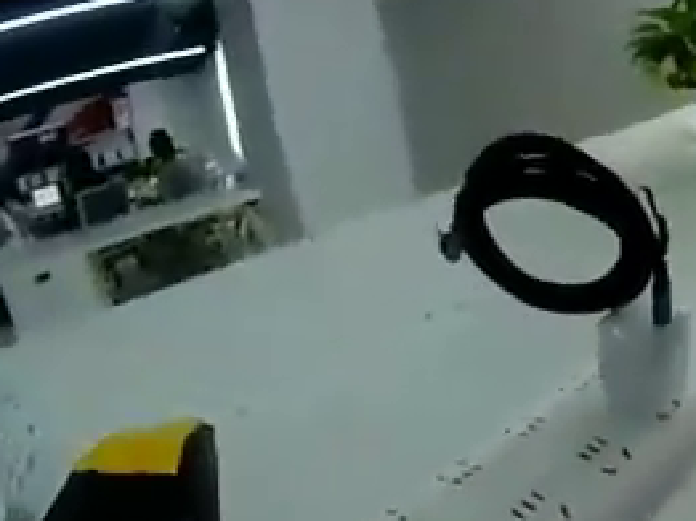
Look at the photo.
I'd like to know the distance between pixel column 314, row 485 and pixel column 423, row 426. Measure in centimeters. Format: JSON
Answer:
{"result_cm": 8.2}
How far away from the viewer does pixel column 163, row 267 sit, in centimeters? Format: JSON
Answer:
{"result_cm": 367.4}
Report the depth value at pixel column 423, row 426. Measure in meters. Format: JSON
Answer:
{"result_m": 0.356}
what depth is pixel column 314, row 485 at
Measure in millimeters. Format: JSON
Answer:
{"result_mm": 327}
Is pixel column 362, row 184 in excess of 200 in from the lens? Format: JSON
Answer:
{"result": false}
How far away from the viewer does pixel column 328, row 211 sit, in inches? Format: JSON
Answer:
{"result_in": 121.7}
